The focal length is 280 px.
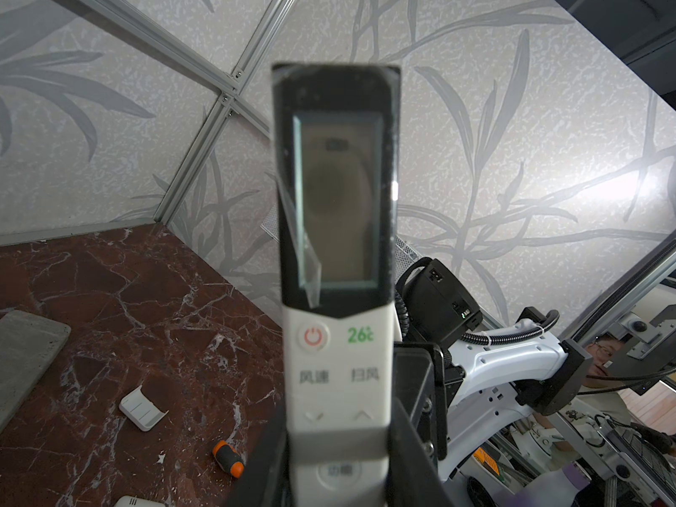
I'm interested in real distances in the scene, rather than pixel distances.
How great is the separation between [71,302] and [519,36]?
987mm

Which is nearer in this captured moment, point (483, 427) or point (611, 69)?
point (483, 427)

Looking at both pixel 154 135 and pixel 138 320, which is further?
pixel 154 135

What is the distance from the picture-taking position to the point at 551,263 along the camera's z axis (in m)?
0.691

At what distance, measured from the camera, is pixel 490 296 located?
72.9 cm

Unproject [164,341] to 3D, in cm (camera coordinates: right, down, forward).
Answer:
(-31.1, 14.7, 51.8)

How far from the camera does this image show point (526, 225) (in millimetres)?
684

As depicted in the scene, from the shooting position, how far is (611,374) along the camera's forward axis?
60.2 cm

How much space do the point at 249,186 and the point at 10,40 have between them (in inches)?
18.01

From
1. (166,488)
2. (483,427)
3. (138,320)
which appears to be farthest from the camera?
(138,320)

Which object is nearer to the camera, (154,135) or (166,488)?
(166,488)

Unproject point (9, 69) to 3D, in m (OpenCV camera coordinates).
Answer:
(-0.422, -0.222, 0.372)

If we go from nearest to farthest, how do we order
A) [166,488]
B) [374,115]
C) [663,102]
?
[374,115] < [166,488] < [663,102]

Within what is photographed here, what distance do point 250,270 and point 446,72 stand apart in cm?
68.4

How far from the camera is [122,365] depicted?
1.441 feet

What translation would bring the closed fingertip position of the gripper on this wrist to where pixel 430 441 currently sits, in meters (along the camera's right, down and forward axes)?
(0.053, 0.052, 0.071)

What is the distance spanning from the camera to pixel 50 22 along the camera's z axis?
0.375 m

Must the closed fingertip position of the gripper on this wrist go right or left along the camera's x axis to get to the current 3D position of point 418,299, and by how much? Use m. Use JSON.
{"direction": "right", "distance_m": 0.070}

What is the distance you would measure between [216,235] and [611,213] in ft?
3.267

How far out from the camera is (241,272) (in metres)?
0.823

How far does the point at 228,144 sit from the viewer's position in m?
0.761

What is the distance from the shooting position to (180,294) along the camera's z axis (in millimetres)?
625

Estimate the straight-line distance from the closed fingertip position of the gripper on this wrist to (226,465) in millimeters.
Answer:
429

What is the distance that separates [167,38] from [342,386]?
60.9 cm

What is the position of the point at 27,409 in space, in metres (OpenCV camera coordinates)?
(-0.360, 0.169, 0.336)

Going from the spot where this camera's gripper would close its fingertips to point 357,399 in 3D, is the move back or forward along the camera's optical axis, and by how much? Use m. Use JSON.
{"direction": "back", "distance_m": 0.022}

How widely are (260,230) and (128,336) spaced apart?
39.2cm
